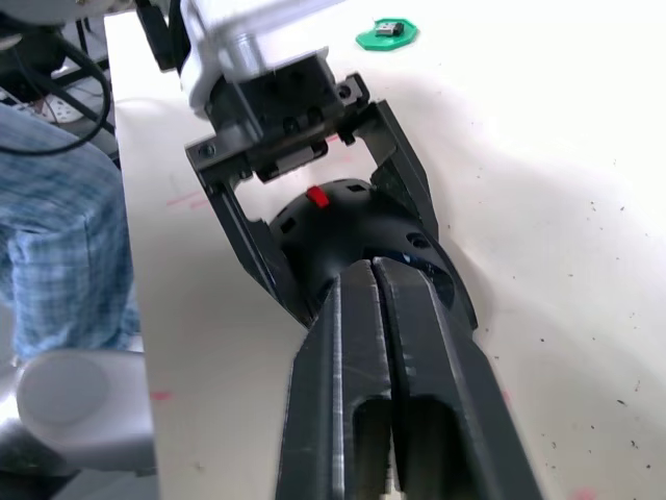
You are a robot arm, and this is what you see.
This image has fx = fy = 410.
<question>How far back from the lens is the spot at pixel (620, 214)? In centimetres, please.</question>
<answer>approx. 18.7 centimetres</answer>
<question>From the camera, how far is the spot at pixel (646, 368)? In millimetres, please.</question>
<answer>approx. 145 millimetres</answer>
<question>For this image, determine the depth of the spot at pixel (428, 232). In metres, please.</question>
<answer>approx. 0.170 metres</answer>
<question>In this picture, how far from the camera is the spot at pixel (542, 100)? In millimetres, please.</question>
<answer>approx. 246 millimetres</answer>
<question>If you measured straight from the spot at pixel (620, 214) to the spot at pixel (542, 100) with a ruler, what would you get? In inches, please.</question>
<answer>approx. 3.7 inches</answer>
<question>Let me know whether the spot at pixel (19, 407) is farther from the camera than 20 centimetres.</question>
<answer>yes</answer>
